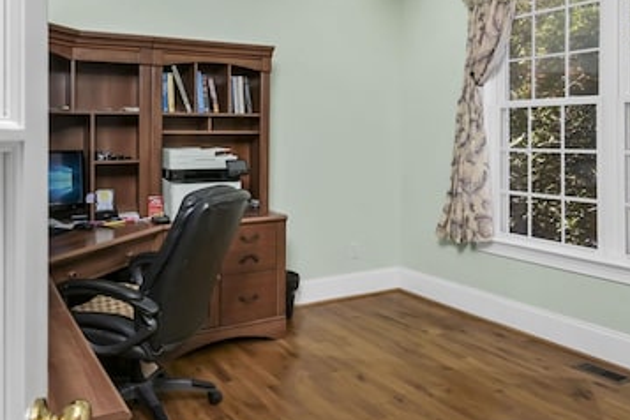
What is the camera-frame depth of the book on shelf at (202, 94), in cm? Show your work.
Edge pixels: (199, 70), (202, 112)
Physical size parallel to the image plane ≈ 27.0 cm
Size in the image = sqrt((202 - 199)^2 + (112 - 70)^2) = 42 px
Focal length ≈ 580 px
Depth = focal length * physical size / size in the image = 580 * 27.0 / 42 = 372.9 cm
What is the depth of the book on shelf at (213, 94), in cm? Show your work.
Edge pixels: (210, 76), (216, 113)
Physical size parallel to the image plane ≈ 24.0 cm
Size in the image = sqrt((216 - 210)^2 + (113 - 76)^2) = 37 px
Depth = focal length * physical size / size in the image = 580 * 24.0 / 37 = 376.2 cm
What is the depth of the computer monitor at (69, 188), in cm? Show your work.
Edge pixels: (66, 150), (67, 218)
Physical size parallel to the image plane ≈ 37.4 cm
Size in the image = sqrt((67 - 66)^2 + (218 - 150)^2) = 68 px
Depth = focal length * physical size / size in the image = 580 * 37.4 / 68 = 319.0 cm
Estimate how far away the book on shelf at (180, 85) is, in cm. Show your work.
Edge pixels: (172, 65), (189, 112)
Physical size parallel to the image plane ≈ 31.6 cm
Size in the image = sqrt((189 - 172)^2 + (112 - 65)^2) = 50 px
Depth = focal length * physical size / size in the image = 580 * 31.6 / 50 = 366.6 cm
